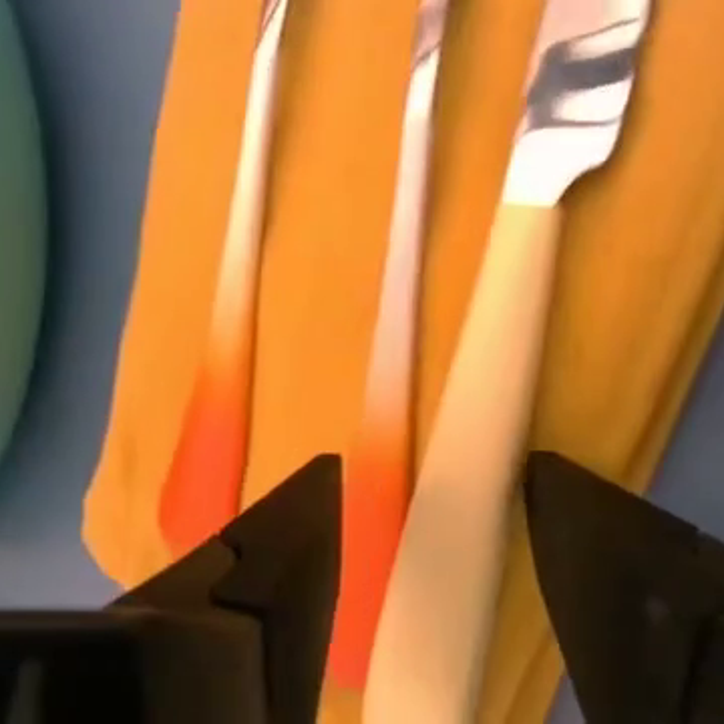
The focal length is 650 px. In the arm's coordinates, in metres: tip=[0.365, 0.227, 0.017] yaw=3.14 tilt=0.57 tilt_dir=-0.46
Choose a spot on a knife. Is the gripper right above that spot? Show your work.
Knife: pixel (497, 383)
Spot straight below the gripper: (432, 475)
Offset right in the image ≈ 0.010 m
Offset up in the image ≈ 0.016 m
Image right, in the arm's axes = (cos(yaw), sin(yaw)) = (cos(3.14), sin(3.14)) = (-1.000, 0.002)
Image up, in the arm's axes = (-sin(yaw), cos(yaw)) = (-0.002, -1.000)
Move = offset right × image right + offset up × image up = 0.010 × (-1.000, 0.002) + 0.016 × (-0.002, -1.000) = (-0.010, -0.016) m
Goal = tip + move = (0.365, 0.227) + (-0.010, -0.016) = (0.355, 0.211) m
Length of the move = √((-0.010)² + (-0.016)²) = 0.019 m
Lined up (within 0.02 m)? 0.019 < 0.02, so yes
